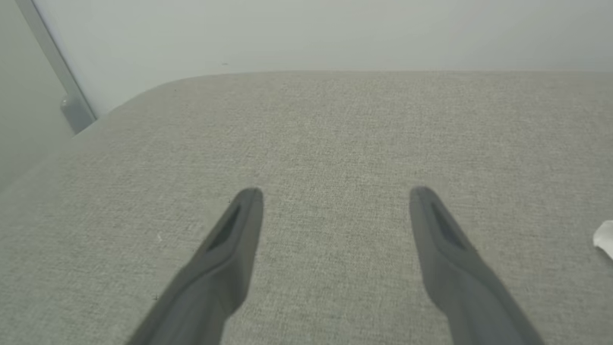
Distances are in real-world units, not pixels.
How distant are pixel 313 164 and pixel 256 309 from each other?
10.6 centimetres

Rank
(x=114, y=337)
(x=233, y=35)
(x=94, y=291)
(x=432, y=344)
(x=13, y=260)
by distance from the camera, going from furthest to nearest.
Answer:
(x=233, y=35), (x=13, y=260), (x=94, y=291), (x=114, y=337), (x=432, y=344)

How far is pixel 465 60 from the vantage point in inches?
20.36

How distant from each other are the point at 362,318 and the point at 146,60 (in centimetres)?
67.5

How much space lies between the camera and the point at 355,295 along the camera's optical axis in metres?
0.166

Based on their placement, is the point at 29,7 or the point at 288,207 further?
the point at 29,7

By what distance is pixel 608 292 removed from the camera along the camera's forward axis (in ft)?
0.460

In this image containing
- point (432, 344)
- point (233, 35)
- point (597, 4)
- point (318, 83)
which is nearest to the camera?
point (432, 344)

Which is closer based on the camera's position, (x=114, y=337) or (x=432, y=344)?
(x=432, y=344)

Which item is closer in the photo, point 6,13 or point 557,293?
point 557,293

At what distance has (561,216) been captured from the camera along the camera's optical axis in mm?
175

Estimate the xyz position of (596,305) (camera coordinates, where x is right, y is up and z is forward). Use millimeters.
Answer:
(119, -55, 138)

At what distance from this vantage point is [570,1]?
16.93 inches

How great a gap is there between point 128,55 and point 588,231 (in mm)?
744

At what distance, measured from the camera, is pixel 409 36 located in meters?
0.523

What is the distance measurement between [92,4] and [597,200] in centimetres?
76.0

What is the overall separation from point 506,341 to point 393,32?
53.1 centimetres

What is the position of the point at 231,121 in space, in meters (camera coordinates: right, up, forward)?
(-0.063, 0.044, 0.324)

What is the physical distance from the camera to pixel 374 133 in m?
0.267

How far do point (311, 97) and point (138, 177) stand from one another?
15.6cm

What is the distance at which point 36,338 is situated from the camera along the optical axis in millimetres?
186

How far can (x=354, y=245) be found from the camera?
188mm

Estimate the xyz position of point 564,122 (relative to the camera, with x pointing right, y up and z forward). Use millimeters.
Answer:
(180, 35, 240)
